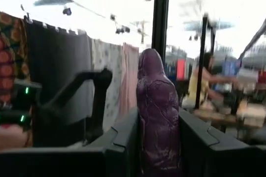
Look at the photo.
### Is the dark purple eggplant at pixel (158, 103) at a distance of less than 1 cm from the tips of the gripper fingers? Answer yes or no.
No

